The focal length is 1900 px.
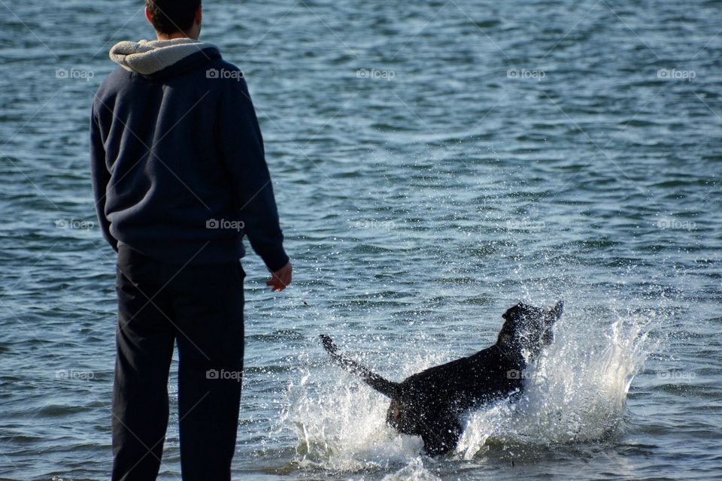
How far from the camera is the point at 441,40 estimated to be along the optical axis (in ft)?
120

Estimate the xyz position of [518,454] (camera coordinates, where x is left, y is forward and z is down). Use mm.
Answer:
(-825, 9953, 1121)

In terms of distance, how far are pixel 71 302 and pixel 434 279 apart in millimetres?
2912

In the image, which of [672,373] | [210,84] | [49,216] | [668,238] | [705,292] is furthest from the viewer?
[49,216]

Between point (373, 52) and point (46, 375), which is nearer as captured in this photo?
point (46, 375)

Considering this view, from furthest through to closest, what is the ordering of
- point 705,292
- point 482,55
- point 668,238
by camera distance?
point 482,55 → point 668,238 → point 705,292

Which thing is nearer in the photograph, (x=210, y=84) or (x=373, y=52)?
(x=210, y=84)

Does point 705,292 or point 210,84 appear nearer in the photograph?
point 210,84

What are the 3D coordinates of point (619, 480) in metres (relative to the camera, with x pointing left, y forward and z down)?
(-1.24, 9.12, 1.15)

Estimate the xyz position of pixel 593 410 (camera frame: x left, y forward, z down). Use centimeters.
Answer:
(-131, 1066, 96)

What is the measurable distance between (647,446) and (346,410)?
1759 mm

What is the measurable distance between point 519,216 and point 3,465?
8513 mm

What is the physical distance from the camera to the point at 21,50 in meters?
36.6

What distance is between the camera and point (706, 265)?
15.5 metres

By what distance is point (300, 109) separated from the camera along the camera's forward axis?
28516 mm

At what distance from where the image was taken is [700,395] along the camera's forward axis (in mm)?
11187

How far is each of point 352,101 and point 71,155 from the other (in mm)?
6364

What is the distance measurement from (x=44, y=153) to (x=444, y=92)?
25.2 ft

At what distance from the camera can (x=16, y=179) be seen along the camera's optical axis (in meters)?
22.5

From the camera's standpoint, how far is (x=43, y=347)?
13.5m

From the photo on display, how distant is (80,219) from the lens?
65.0 ft

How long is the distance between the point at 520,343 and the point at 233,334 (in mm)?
3921

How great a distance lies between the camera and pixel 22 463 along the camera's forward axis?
33.2 ft
